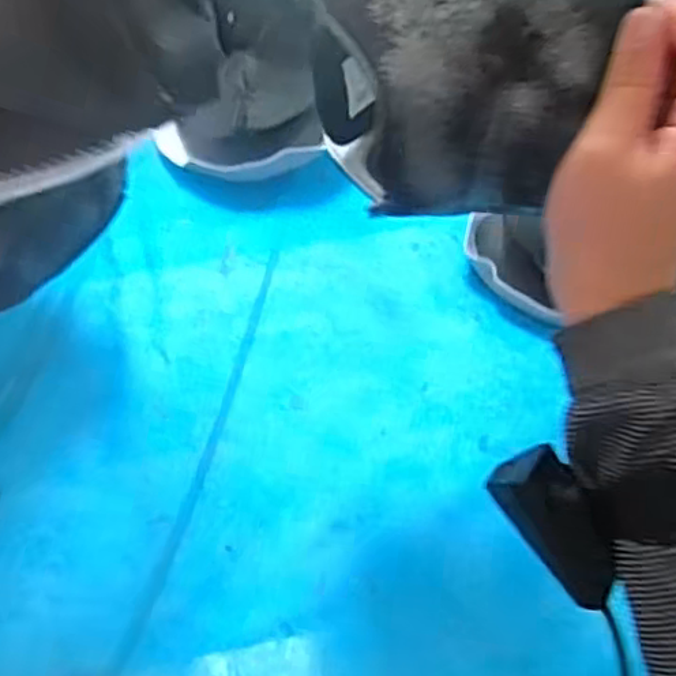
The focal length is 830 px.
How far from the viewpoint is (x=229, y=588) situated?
49.9 cm

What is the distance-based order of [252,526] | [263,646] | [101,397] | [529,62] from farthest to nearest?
[101,397], [252,526], [263,646], [529,62]

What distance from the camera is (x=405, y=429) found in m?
0.589

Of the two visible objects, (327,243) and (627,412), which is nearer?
(627,412)

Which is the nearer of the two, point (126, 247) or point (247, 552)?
point (247, 552)

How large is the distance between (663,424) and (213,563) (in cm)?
28.9

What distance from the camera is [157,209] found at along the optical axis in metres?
0.740

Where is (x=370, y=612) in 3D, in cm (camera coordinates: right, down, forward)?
(1.8, 15.9, 49.1)

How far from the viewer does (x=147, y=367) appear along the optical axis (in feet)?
2.023

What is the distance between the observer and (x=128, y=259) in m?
0.688

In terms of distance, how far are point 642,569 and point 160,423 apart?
0.347 metres

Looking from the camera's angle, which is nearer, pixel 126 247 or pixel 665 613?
pixel 665 613

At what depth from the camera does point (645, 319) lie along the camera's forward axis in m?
0.344

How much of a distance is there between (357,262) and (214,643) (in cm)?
34.4

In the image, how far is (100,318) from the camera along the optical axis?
2.116ft

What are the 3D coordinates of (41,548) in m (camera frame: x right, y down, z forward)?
(-0.182, 0.129, 0.509)

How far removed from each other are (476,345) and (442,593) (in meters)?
0.207

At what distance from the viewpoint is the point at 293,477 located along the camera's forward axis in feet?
1.827

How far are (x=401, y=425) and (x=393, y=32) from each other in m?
0.314

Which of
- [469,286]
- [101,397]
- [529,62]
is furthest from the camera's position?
[469,286]

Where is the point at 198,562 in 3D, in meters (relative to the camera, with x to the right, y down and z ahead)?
(-0.085, 0.135, 0.508)

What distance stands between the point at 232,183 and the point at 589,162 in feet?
1.626

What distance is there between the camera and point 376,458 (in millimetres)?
570
